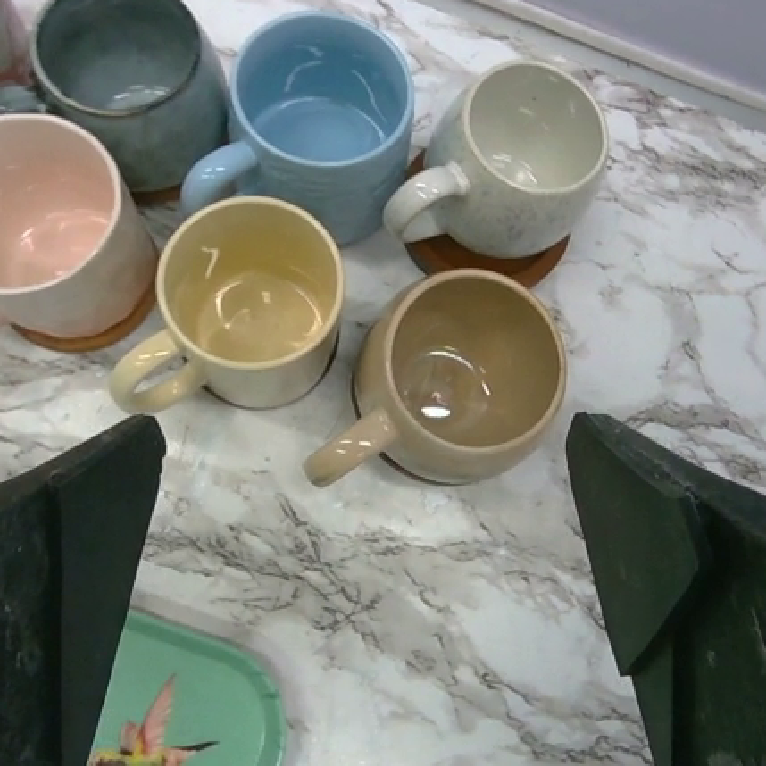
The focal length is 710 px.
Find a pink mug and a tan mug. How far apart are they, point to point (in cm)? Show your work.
Pink mug: at (25, 216), depth ≈ 35.4 cm
Tan mug: at (461, 365), depth ≈ 39.1 cm
Offset across the image ≈ 23.7 cm
Depth offset = 39.1 - 35.4 = 3.7 cm
Straight-line distance = sqrt(offset across the image^2 + depth offset^2) = sqrt(23.7^2 + 3.7^2) = 24.0 cm
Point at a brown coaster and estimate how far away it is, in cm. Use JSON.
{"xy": [65, 345], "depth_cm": 38.1}
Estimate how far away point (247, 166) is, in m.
0.34
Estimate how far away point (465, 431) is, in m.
0.38
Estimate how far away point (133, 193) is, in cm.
39.3
